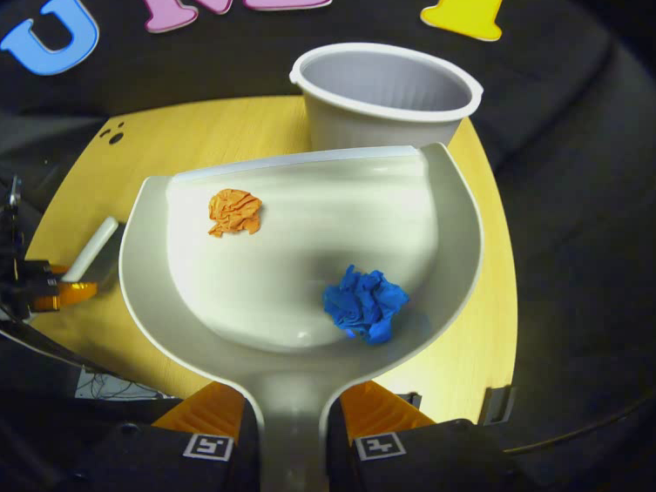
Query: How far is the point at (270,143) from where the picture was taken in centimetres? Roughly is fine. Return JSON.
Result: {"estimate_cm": 34}
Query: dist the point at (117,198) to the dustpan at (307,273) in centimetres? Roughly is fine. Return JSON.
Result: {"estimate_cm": 35}
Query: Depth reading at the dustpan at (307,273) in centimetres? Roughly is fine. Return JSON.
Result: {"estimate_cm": 16}
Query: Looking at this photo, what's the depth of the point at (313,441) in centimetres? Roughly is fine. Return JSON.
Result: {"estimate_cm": 8}
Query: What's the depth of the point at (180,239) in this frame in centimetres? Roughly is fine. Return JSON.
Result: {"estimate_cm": 16}
